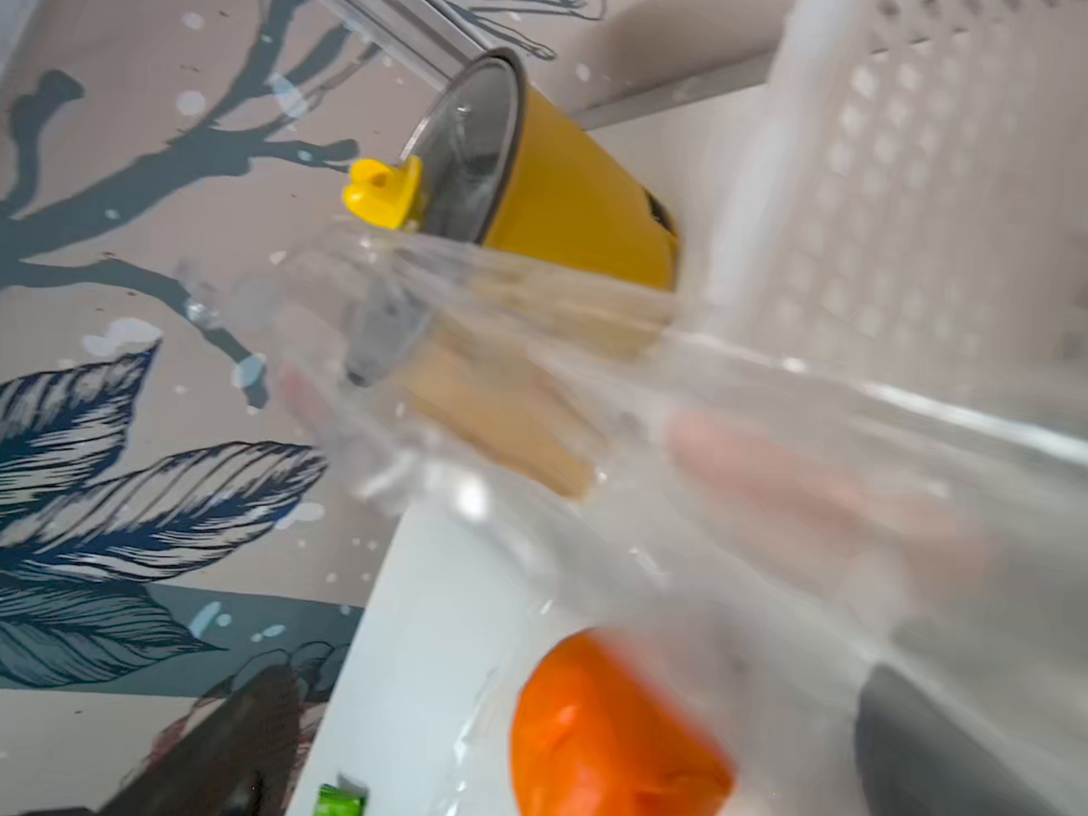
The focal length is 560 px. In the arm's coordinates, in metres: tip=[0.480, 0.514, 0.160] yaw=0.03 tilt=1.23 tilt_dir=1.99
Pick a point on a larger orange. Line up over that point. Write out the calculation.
Larger orange: pixel (621, 778)
Spot straight below the gripper: (904, 737)
Gap right in the picture ~ -0.063 m
Gap up in the picture ~ -0.010 m
Picture right, in the arm's axes = (cos(yaw), sin(yaw)) = (cos(0.03), sin(0.03)) = (1.000, 0.030)
Picture up, in the arm's axes = (-sin(yaw), cos(yaw)) = (-0.030, 1.000)
Move = gap right * picture right + gap up * picture up = -0.063 * (1.000, 0.030) + (-0.010) * (-0.030, 1.000) = (-0.063, -0.012) m
Goal = tip + move = (0.480, 0.514) + (-0.063, -0.012) = (0.417, 0.502) m
Distance to move = sqrt((-0.063)**2 + (-0.012)**2) = 0.064 m
Lined up before the move (within 0.02 m)? 0.064 >= 0.02, so no
